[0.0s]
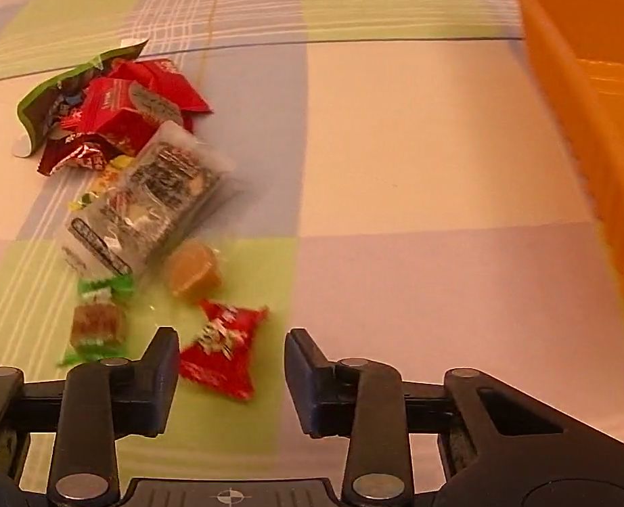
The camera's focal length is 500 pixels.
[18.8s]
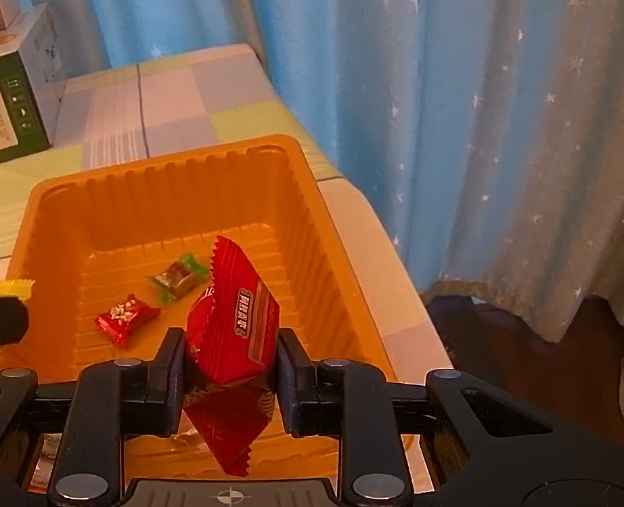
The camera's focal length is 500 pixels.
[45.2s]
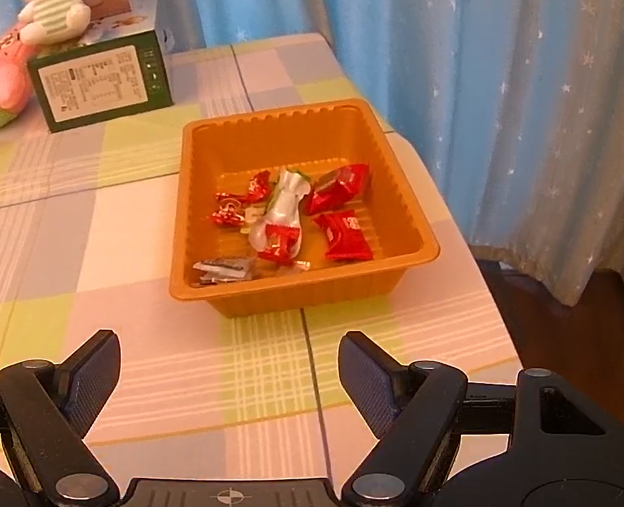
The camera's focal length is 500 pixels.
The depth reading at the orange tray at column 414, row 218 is 43.3 cm.
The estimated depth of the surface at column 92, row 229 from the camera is 54.7 cm.
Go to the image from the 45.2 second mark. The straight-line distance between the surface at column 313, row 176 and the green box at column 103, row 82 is 36.4 cm.
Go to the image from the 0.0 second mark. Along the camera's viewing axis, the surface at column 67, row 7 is 42.2 cm out.
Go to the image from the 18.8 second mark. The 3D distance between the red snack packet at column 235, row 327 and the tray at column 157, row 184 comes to 29.2 cm.
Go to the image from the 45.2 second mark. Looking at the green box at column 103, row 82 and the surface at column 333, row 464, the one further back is the green box at column 103, row 82.
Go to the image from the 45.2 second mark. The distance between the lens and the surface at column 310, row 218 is 53.6 cm.
